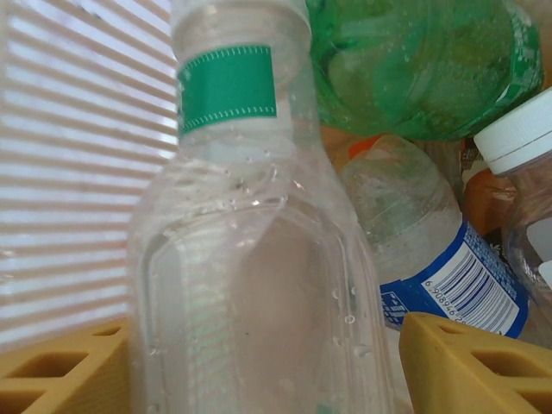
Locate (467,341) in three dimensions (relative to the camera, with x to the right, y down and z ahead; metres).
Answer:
(0.042, 0.029, 0.073)

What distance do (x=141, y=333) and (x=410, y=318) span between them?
2.57 inches

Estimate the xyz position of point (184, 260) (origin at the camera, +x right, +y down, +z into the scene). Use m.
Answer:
(-0.019, 0.011, 0.070)

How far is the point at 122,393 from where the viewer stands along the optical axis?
0.247ft

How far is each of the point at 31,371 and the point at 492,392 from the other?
0.282 ft

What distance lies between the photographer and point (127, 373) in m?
0.08

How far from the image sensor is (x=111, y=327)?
0.270ft

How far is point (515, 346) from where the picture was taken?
7.1cm

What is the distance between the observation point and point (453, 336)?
0.08 metres

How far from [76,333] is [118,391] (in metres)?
0.02

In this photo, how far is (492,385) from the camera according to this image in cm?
5.8

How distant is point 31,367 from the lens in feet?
0.22

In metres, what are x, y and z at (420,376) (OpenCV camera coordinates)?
(0.035, 0.042, 0.083)

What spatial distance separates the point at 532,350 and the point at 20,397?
0.321 ft

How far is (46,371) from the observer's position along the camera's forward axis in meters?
0.07

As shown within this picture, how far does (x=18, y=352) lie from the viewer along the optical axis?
0.229 feet
